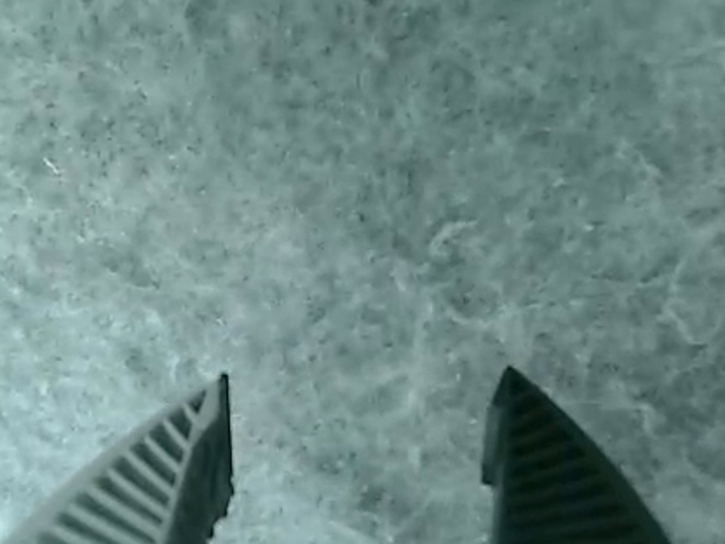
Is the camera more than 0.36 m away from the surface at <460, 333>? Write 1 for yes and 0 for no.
0
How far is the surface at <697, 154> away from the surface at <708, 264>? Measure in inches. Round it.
1
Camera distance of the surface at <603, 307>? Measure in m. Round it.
0.17
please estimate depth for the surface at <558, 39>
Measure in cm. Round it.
16
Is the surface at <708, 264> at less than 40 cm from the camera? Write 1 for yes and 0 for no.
1
